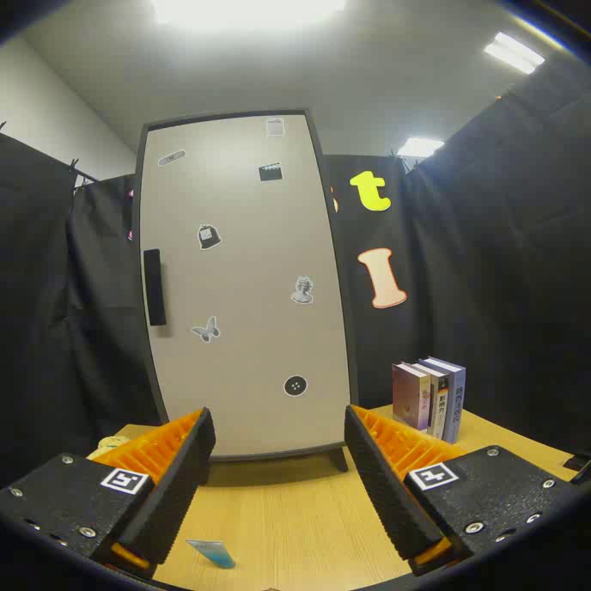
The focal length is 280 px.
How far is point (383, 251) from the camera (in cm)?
120.5
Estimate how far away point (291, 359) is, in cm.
45.5
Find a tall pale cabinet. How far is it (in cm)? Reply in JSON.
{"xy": [246, 290], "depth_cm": 45.5}
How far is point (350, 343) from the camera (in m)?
0.464
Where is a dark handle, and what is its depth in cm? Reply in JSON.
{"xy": [154, 288], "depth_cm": 43.5}
